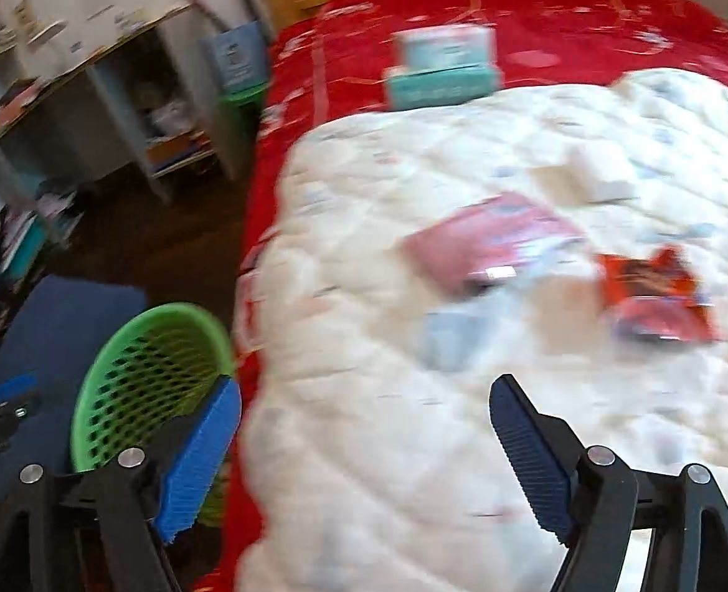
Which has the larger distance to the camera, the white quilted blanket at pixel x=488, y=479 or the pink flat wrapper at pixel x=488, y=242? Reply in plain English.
The pink flat wrapper sits farther back.
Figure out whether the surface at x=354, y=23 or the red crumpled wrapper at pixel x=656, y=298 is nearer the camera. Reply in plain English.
The red crumpled wrapper at pixel x=656, y=298.
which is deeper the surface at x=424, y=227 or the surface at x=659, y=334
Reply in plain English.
Probably the surface at x=424, y=227.
